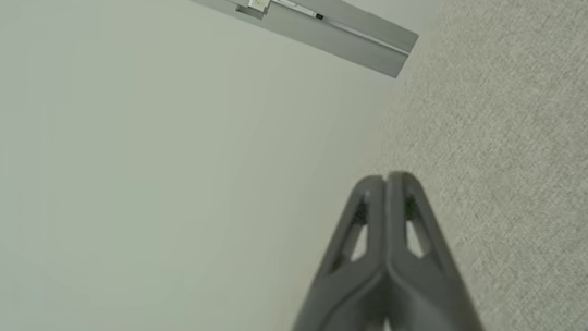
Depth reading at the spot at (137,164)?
87.8 cm
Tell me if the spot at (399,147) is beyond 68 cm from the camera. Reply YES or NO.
NO
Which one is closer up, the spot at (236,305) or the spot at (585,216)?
The spot at (585,216)
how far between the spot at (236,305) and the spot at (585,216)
94.4 cm
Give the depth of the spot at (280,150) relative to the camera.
85.9 cm
